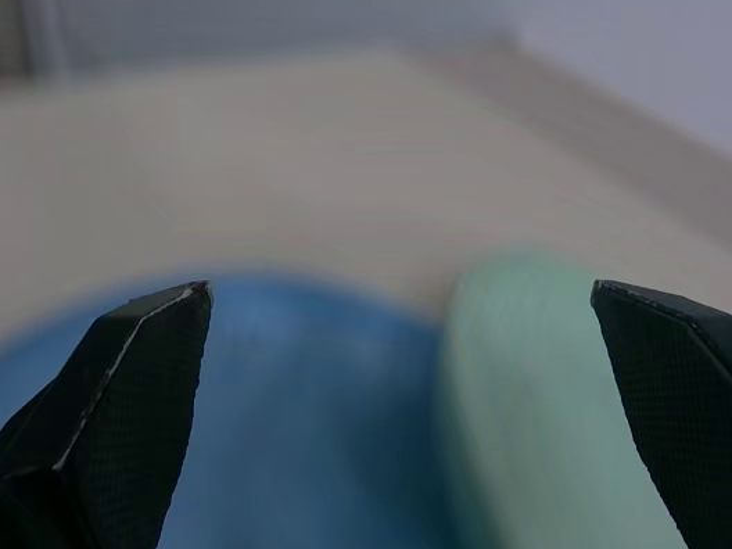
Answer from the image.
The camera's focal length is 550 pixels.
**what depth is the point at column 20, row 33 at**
Somewhere near 83.7 centimetres.

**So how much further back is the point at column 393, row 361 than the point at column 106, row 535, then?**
Estimated 13.7 centimetres.

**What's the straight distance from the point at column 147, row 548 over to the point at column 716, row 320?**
Best guess: 8.2 centimetres.

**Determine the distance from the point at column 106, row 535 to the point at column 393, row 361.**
That's roughly 14.3 centimetres.

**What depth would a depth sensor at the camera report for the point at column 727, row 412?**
6.8 centimetres or so.

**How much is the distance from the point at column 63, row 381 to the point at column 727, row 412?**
They're about 8.0 centimetres apart.

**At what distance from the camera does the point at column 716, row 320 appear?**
I'd estimate 7.6 centimetres.

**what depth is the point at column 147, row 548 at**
It's about 7.2 centimetres away.

